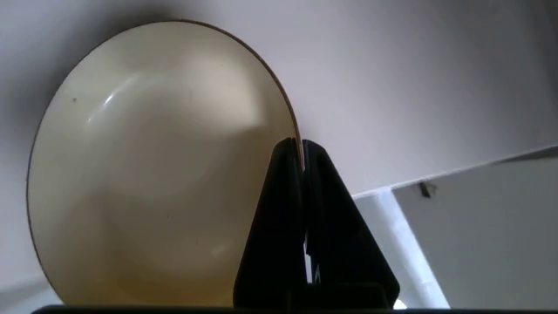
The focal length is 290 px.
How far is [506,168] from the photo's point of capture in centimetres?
21.7

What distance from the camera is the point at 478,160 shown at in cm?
17.2

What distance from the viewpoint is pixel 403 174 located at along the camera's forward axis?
172 mm

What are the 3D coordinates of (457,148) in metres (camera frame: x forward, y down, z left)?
(0.171, -0.005, -0.108)

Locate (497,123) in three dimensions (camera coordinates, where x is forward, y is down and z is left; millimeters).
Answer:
(172, -20, -133)

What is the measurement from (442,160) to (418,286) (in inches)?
19.08

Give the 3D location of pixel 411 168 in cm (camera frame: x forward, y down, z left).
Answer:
(17.2, 0.7, -8.1)

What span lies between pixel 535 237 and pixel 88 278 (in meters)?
0.31

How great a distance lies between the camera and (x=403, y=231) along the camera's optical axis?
0.55m

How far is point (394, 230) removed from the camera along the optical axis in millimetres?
554

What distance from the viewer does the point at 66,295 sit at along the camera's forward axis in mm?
141

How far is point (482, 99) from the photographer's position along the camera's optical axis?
0.563ft

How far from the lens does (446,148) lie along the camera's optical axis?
17.2 centimetres

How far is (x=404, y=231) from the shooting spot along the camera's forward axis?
0.55 m
